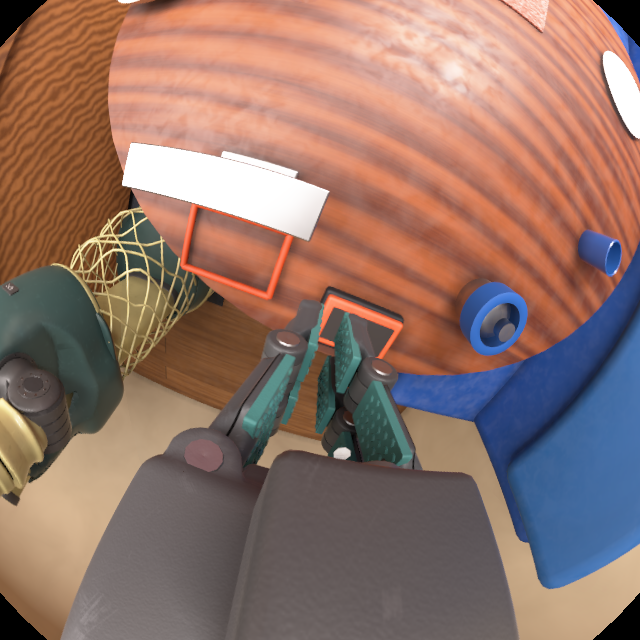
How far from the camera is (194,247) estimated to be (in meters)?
0.371

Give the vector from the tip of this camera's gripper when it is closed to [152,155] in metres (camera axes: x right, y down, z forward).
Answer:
(-0.164, -0.183, 0.038)

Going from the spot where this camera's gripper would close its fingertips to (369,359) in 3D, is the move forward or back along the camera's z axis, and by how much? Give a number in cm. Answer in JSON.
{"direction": "back", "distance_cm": 3.5}

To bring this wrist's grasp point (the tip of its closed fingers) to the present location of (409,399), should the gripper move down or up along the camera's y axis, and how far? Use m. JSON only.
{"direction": "down", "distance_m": 0.240}

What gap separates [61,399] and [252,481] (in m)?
0.495

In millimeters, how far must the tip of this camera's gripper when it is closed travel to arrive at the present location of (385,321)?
270

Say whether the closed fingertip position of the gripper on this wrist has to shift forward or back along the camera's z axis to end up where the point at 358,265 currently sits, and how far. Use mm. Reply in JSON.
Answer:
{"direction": "forward", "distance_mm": 244}

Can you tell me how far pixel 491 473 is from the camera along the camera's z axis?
0.746m

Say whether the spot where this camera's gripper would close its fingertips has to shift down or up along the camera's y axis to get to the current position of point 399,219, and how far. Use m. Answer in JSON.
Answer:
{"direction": "up", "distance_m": 0.169}

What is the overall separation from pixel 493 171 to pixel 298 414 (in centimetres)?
168.6

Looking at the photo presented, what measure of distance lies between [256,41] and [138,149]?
0.844 feet

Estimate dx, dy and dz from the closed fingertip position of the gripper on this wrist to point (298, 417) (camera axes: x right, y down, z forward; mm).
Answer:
(-150, 658, 1540)

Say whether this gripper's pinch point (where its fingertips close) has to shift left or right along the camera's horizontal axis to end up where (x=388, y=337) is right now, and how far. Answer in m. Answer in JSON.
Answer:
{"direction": "right", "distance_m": 0.110}

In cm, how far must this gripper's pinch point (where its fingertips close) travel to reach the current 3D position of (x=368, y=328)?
26.4

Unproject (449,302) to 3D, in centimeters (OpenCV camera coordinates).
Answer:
(22.5, -3.0, 40.1)

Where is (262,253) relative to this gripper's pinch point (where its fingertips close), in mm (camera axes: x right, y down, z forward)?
(-88, -124, 241)

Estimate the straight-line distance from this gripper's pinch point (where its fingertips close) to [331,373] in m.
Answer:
0.010

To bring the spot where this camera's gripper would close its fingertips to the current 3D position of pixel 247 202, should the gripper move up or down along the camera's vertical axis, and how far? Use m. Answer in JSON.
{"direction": "up", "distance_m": 0.125}

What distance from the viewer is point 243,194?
197mm

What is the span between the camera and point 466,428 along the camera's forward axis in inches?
39.78
